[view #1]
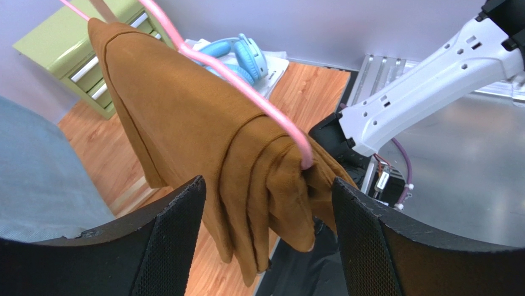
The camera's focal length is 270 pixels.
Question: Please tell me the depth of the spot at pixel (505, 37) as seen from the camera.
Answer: 0.26 m.

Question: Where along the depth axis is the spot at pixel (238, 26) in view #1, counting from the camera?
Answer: 0.72 m.

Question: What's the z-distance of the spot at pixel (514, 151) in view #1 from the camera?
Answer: 0.45 m.

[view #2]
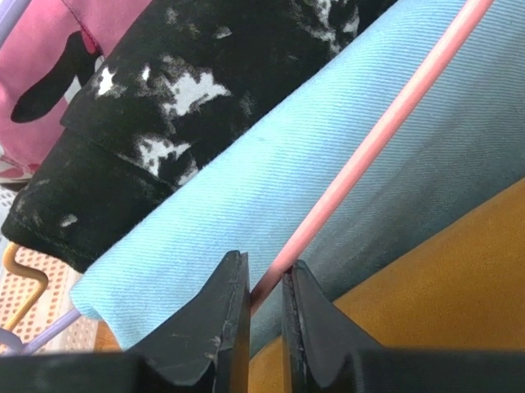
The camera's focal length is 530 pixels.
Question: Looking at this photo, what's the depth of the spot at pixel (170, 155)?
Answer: 0.21 m.

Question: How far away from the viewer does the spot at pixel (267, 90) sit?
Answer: 0.22 m.

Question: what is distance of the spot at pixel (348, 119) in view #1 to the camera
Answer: 0.37 m.

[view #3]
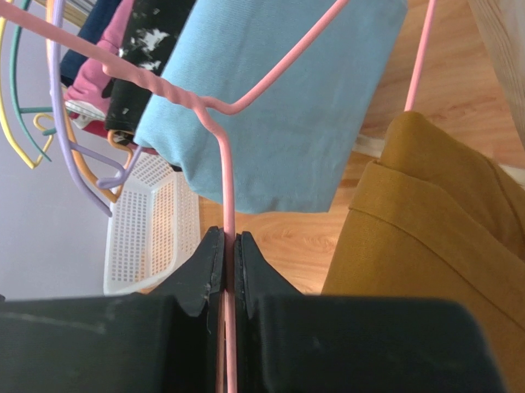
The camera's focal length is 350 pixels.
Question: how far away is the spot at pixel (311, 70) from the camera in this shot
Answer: 0.37 m.

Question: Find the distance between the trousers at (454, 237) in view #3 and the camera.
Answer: 0.22 m.

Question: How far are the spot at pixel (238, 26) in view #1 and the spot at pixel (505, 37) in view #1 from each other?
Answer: 0.59 m.

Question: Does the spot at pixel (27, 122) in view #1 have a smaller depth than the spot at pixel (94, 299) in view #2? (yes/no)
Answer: No.

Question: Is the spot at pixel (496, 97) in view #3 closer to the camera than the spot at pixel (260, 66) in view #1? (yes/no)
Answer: Yes.

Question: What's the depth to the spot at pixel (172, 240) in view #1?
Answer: 0.10 m.

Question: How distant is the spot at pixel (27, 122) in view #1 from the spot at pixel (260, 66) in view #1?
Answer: 0.41 m.

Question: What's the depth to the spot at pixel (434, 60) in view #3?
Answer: 0.57 m.

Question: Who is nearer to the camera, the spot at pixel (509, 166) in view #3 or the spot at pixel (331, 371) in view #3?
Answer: The spot at pixel (331, 371) in view #3.

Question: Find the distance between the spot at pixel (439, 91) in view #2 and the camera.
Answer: 0.20 m.

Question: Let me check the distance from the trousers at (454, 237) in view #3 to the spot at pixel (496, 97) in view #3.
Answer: 0.38 m.

